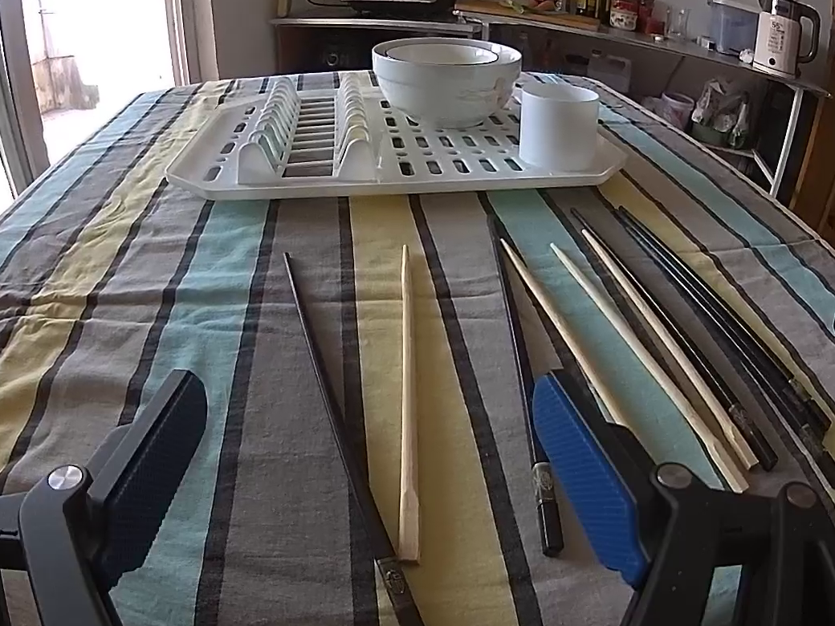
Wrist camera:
Before I do anything, I need to know how wide the white bowl seen at (446, 84) is. Reply in plain English.
Answer:
I'd estimate 5.2 inches.
Which is closer: the white bowl seen at (446, 84), the white cup seen at (558, 113)? Reply in plain English.
Answer:
Pretty sure it's the white cup.
Find the depth of the dark chopstick seen at (384, 555). Reply in plain English.
Answer:
Depth: 5.6 inches.
The kettle seen at (776, 51) or the white dish rack seen at (299, 123): which one is farther away from the camera? Reply in plain English.
Answer:
That's the kettle.
